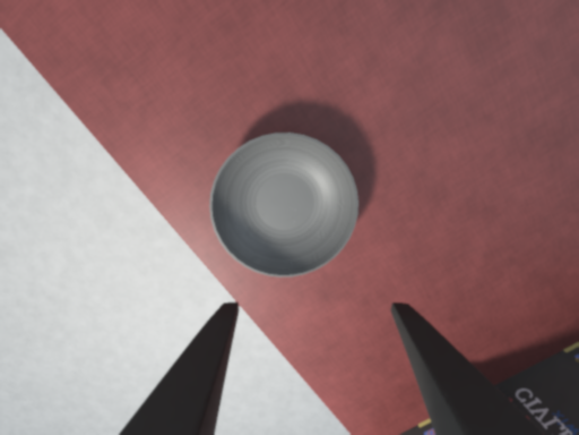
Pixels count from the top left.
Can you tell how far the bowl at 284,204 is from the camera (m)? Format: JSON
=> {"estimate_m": 0.38}
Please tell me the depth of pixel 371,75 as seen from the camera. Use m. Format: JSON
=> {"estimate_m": 0.34}
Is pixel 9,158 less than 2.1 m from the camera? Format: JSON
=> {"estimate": true}
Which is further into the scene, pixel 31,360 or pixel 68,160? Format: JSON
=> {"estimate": "pixel 31,360"}
